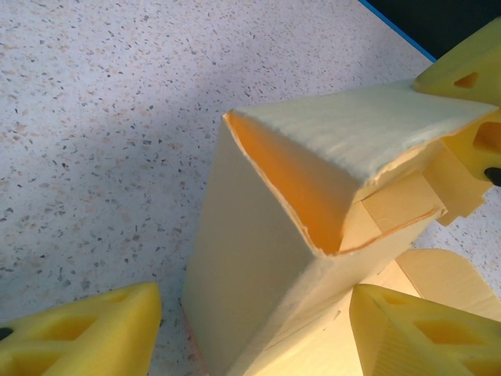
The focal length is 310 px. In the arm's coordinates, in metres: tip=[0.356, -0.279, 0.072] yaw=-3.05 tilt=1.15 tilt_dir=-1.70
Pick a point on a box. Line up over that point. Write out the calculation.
Box: at (258, 235)
Spot straight below the gripper: (254, 299)
Offset right in the image ≈ -0.015 m
Offset up in the image ≈ 0.004 m
Image right, in the arm's axes = (cos(yaw), sin(yaw)) = (cos(-3.05), sin(-3.05)) = (-0.996, -0.091)
Image up, in the arm's axes = (-sin(yaw), cos(yaw)) = (0.091, -0.996)
Move = offset right · image right + offset up · image up = -0.015 · (-0.996, -0.091) + 0.004 · (0.091, -0.996) = (0.015, -0.003) m
New position = tip + move = (0.356, -0.279) + (0.015, -0.003) = (0.371, -0.282) m
Length of the move = √(0.015² + (-0.003)²) = 0.015 m
Already lined up (within 0.02 m)? 0.015 < 0.02, so yes
